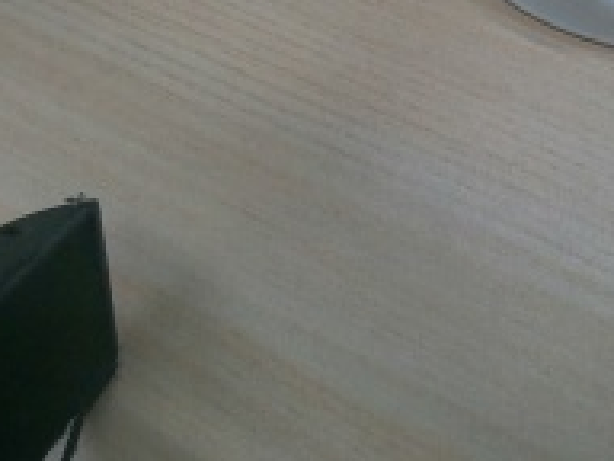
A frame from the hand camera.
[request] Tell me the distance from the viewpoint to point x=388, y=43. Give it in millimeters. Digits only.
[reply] 117
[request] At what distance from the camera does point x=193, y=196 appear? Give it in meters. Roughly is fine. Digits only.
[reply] 0.11
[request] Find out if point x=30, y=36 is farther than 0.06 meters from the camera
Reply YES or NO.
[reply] YES
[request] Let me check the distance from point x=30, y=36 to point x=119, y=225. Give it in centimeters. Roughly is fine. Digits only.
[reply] 4
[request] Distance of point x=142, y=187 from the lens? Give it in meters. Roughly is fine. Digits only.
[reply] 0.11
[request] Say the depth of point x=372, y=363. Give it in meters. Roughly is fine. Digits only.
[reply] 0.10
